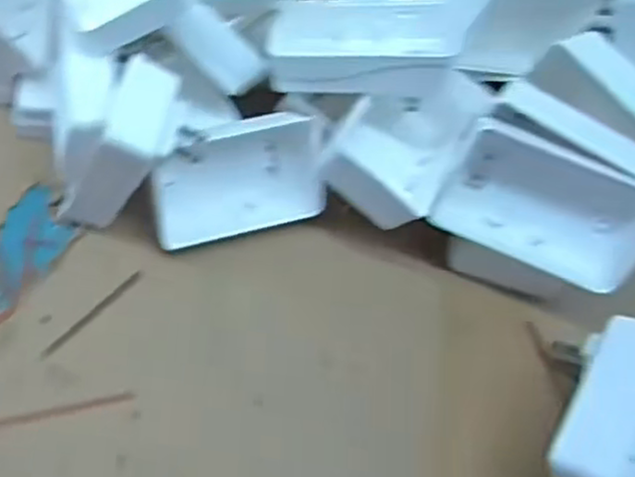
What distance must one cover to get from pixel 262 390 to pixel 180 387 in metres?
0.039

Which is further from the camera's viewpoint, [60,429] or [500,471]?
[500,471]

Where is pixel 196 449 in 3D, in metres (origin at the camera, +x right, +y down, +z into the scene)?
(-0.058, 0.096, 0.336)

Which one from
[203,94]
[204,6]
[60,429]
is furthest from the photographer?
[203,94]

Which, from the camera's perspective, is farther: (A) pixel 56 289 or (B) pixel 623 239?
(B) pixel 623 239

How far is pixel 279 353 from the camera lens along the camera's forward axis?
36.7cm

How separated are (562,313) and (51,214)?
267 mm

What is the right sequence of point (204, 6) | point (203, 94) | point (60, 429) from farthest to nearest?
point (203, 94) > point (204, 6) > point (60, 429)

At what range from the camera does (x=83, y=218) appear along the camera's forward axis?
1.185ft

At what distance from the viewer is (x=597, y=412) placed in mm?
342

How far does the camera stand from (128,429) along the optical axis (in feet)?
1.082

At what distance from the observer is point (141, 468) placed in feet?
1.060

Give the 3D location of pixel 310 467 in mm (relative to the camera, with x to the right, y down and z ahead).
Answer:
(-7, 101, 344)

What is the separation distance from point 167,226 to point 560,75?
0.210 meters

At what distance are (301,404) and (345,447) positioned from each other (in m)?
0.026

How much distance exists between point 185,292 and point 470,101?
0.180m

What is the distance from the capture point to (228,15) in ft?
1.178

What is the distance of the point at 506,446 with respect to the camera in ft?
1.233

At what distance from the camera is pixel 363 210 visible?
377 millimetres

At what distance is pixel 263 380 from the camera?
0.358 m

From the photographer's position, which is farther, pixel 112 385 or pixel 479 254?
pixel 479 254

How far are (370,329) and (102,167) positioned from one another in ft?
0.520

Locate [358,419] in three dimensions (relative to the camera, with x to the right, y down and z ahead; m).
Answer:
(0.014, 0.083, 0.363)
